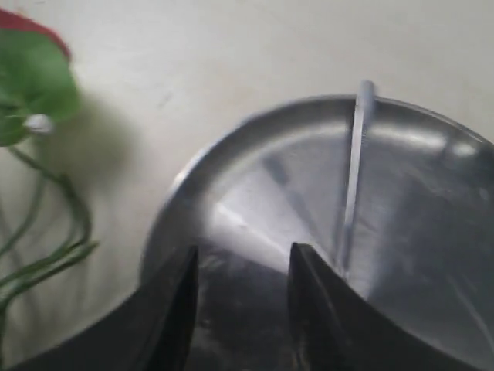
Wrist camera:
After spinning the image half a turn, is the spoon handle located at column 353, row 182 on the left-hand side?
yes
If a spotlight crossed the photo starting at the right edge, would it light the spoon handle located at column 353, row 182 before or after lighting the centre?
before
